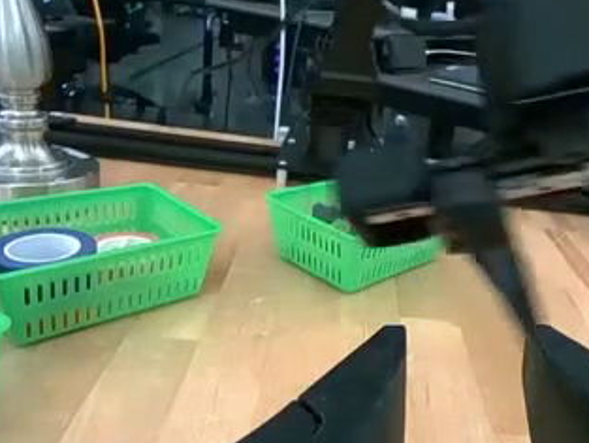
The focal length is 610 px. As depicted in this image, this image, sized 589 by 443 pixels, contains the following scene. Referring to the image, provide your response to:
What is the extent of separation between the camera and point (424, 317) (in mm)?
478

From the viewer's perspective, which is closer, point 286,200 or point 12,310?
point 12,310

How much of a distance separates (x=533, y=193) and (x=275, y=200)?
1.029 feet

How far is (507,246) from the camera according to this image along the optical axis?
23.6cm

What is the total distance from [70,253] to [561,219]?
568mm

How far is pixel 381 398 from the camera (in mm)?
74

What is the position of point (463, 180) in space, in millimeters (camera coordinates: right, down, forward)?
(68, -17, 239)

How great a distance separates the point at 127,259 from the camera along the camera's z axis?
0.426 meters

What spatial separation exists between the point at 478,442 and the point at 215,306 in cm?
22.0

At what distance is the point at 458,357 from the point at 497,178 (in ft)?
0.735

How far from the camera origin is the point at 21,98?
1.936ft

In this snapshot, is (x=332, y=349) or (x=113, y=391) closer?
(x=113, y=391)

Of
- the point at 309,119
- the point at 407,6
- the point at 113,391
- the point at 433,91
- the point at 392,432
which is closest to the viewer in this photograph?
the point at 392,432

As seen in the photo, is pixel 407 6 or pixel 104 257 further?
pixel 407 6

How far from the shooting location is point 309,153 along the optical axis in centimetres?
76.3

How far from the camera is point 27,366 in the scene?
0.393 meters

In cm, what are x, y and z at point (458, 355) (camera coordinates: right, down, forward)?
(12.0, 9.8, 43.1)

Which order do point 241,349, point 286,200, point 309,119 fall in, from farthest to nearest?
point 309,119
point 286,200
point 241,349

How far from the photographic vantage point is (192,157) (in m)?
0.786

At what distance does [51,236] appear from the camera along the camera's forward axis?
1.457ft

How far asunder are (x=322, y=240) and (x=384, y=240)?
240 mm

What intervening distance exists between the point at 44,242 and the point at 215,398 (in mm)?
160

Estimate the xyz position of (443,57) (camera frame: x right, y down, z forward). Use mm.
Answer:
(355, -390, 1427)
